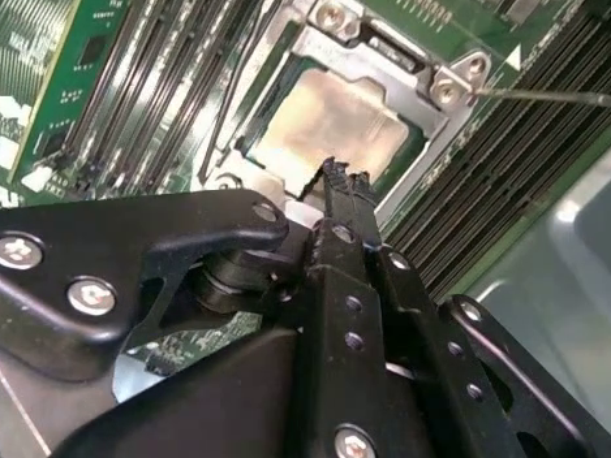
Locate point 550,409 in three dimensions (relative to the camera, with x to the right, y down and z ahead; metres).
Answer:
(0.047, 0.035, 0.099)

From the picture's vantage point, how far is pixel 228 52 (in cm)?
16.8

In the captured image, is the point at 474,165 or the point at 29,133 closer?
the point at 29,133

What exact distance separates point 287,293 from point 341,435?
0.177ft

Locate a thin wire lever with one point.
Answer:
[577,95]

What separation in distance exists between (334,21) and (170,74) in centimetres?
5.6

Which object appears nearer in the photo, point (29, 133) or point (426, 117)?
point (29, 133)

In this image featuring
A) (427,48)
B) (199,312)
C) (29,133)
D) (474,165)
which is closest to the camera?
(199,312)

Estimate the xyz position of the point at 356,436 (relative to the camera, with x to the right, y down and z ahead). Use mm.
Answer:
(6, 26, 64)

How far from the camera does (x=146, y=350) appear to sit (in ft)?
0.79

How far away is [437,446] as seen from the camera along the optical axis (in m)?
0.08

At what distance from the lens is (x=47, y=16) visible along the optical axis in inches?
6.38

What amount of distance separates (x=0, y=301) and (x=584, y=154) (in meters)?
0.19

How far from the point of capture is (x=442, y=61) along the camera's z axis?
0.559ft

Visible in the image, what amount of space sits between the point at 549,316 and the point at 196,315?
0.14m

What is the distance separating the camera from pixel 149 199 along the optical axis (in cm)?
9.7

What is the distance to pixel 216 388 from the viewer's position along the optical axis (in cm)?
7.0

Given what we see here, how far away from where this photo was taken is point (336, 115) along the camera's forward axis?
17.4cm
